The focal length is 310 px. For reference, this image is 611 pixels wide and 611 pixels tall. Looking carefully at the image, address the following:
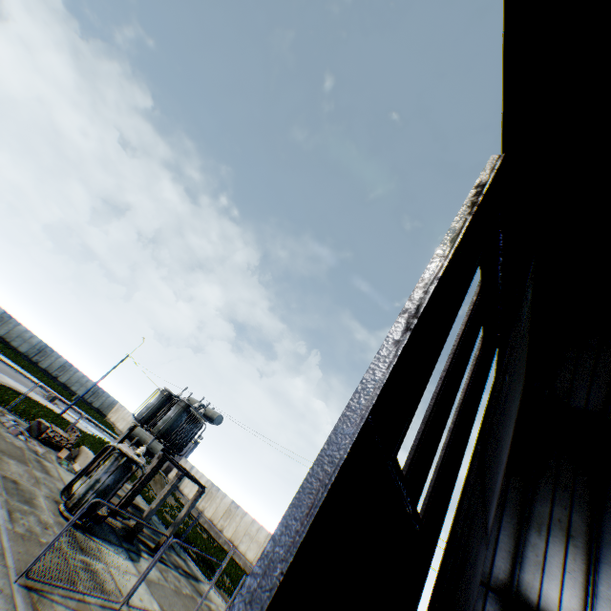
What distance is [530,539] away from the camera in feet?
28.1

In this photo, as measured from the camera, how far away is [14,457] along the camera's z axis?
543 inches

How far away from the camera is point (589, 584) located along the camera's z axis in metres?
7.59

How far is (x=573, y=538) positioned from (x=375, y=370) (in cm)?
1016

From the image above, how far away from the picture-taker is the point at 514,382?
20.4 feet

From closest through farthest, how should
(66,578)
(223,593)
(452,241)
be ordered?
(452,241), (66,578), (223,593)

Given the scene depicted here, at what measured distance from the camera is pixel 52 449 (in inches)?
733

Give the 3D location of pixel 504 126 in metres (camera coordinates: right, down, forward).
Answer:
(3.37, -3.03, 5.17)

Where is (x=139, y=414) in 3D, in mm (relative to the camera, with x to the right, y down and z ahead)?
(-11496, 7587, 21203)

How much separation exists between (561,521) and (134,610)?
44.7ft

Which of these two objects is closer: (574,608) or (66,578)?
(574,608)

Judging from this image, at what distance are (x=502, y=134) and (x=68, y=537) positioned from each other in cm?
1771

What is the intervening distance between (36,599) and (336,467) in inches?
419

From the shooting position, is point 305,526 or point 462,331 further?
point 462,331

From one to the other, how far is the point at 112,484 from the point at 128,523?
19.3 ft

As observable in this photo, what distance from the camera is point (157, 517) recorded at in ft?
73.4

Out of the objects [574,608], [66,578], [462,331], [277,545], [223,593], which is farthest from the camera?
[223,593]

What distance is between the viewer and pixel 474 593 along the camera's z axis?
223 inches

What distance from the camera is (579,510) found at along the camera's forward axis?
333 inches

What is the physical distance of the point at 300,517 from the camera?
2.16m

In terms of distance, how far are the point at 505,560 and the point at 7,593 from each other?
12.7 metres

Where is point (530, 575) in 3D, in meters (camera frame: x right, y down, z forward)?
(6.03, 7.23, 8.20)

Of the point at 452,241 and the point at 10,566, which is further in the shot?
the point at 10,566
